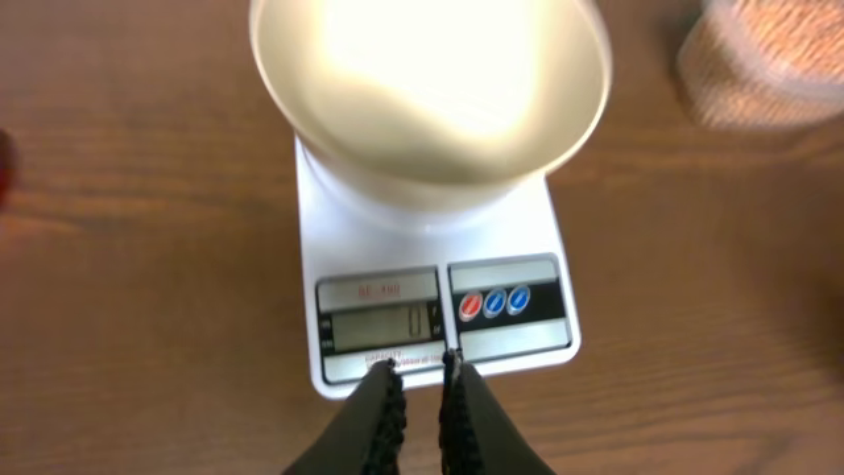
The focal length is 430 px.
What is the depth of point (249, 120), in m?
0.277
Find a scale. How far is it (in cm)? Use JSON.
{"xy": [429, 284], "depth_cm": 23.8}
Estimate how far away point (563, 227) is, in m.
0.286
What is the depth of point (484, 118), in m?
0.260
